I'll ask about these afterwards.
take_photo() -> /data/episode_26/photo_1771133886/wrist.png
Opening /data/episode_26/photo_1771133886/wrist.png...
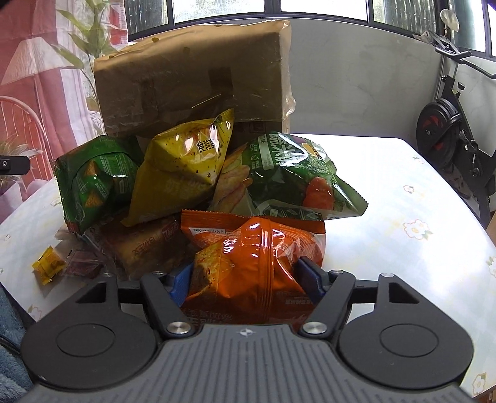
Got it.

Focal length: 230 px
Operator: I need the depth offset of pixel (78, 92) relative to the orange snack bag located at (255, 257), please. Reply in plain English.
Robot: Compared with the orange snack bag located at (255, 257), pixel (78, 92) is farther from the lens by 42.5 cm.
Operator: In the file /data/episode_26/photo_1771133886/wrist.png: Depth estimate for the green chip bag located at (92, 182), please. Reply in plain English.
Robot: The depth of the green chip bag located at (92, 182) is 19.7 cm.
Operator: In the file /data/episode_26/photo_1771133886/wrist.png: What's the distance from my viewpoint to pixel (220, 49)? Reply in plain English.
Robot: From where the picture was taken, pixel (220, 49) is about 21.9 cm away.
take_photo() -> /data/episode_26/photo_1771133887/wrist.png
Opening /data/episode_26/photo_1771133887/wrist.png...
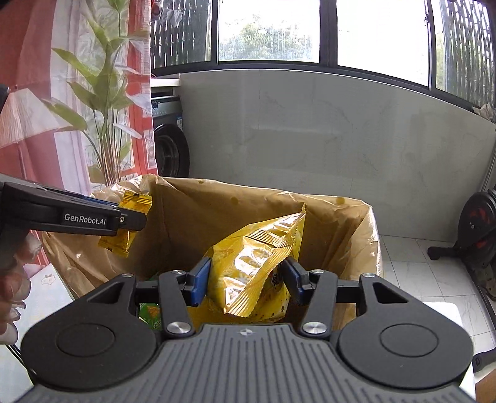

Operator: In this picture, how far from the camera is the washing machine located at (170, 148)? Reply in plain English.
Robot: The washing machine located at (170, 148) lies at roughly 126.8 cm from the camera.
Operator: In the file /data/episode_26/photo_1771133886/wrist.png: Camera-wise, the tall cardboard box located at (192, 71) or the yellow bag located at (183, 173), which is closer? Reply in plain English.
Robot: Looking at the tall cardboard box located at (192, 71) and the yellow bag located at (183, 173), the camera sits closer to the yellow bag.
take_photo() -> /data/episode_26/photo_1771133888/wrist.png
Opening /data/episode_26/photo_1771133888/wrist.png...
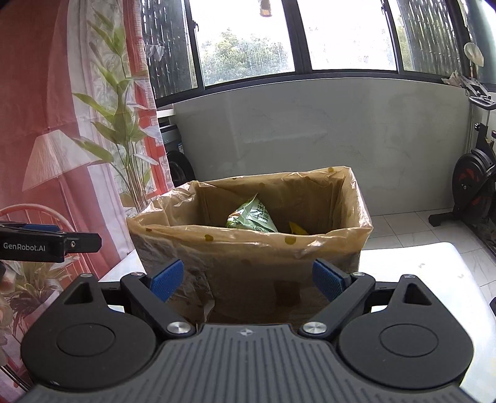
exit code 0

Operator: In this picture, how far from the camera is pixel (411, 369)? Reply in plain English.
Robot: From the viewpoint of this photo, pixel (411, 369) is 3.3 cm away.
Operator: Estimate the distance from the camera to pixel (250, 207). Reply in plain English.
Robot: Pixel (250, 207) has a depth from the camera of 38.1 cm.
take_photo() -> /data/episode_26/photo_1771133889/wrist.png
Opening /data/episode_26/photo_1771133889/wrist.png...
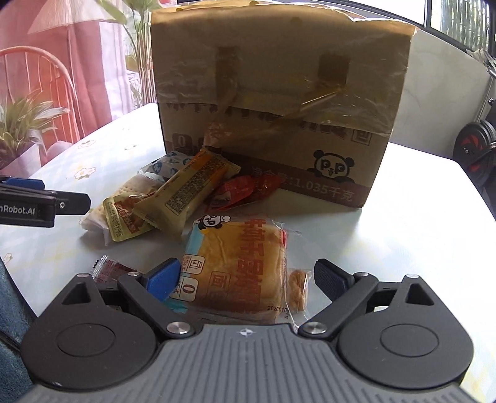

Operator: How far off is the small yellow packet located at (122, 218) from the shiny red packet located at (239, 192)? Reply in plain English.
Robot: Straight-line distance, the shiny red packet located at (239, 192) to the small yellow packet located at (122, 218): 13.2 cm.
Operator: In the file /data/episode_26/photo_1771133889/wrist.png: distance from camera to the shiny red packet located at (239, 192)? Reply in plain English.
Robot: Judging by eye, the shiny red packet located at (239, 192) is 25.7 cm from the camera.
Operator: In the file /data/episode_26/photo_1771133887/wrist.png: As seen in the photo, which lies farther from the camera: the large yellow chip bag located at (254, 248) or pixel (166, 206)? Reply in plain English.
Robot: Of the large yellow chip bag located at (254, 248) and pixel (166, 206), the more distant from the viewpoint is pixel (166, 206).
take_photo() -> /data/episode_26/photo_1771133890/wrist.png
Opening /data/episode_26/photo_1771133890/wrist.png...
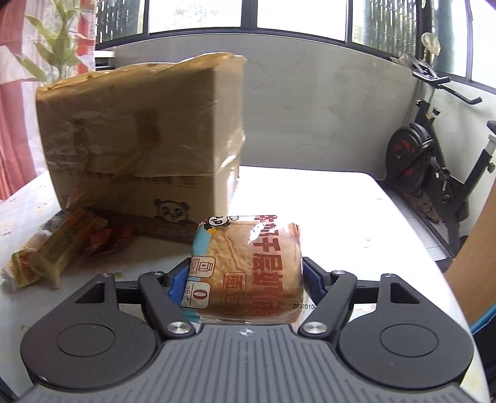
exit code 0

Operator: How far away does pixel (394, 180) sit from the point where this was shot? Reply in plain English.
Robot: Pixel (394, 180) appears at a camera distance of 144.1 cm.
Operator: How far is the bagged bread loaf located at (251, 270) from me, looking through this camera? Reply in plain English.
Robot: Looking through the camera, the bagged bread loaf located at (251, 270) is about 11.3 cm away.
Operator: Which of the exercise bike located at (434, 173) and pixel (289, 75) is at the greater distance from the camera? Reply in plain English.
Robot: Seen from the camera, of the exercise bike located at (434, 173) and pixel (289, 75) the further one is pixel (289, 75).
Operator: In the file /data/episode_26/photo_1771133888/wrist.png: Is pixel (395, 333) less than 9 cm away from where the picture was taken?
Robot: Yep.
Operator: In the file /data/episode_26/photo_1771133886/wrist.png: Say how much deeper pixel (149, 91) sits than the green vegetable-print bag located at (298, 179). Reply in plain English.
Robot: How much farther pixel (149, 91) is than the green vegetable-print bag located at (298, 179) from the camera: 7.7 cm.
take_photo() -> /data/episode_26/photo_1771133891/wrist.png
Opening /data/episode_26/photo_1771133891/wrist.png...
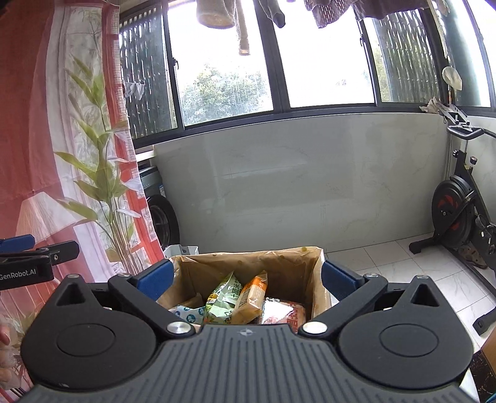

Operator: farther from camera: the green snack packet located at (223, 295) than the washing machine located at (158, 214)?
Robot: Nope.
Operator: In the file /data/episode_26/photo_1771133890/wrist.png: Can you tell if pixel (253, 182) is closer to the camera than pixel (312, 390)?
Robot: Nope.
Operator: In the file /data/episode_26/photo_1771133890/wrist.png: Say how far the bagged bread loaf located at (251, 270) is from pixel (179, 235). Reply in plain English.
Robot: A straight line from the bagged bread loaf located at (251, 270) to pixel (179, 235) would be 19.4 cm long.
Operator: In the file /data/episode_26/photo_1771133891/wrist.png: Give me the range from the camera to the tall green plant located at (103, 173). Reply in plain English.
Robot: The range from the camera to the tall green plant located at (103, 173) is 67.7 cm.
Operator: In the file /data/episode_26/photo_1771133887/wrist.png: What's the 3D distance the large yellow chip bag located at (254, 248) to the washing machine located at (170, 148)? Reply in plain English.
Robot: A string stretched from the large yellow chip bag located at (254, 248) to the washing machine located at (170, 148) would measure 127.4 cm.
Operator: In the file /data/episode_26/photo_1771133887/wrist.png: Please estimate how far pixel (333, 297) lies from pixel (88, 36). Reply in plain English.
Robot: The direct distance between pixel (333, 297) and pixel (88, 36) works out to 74.1 cm.
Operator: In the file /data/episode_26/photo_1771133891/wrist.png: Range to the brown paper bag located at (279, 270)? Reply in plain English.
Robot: The distance from the camera to the brown paper bag located at (279, 270) is 41.6 cm.
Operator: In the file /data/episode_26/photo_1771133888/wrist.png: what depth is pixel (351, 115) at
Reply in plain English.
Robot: Measured from the camera, pixel (351, 115) is 129.1 cm away.
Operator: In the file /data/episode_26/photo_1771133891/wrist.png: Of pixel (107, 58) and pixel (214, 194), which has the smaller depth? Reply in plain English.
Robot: Between pixel (107, 58) and pixel (214, 194), the lens is nearest to pixel (107, 58).
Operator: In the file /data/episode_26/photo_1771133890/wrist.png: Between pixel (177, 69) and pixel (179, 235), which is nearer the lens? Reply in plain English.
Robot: Out of pixel (179, 235) and pixel (177, 69), closest to the camera is pixel (177, 69).
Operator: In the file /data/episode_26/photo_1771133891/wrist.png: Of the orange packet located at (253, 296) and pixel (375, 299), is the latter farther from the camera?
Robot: Nope.
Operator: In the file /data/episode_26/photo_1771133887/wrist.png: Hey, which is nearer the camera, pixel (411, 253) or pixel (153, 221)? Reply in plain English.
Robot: Weighing pixel (411, 253) against pixel (153, 221) for camera distance, the nearer is pixel (153, 221).
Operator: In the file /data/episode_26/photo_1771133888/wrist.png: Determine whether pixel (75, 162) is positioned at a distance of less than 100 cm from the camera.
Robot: Yep.
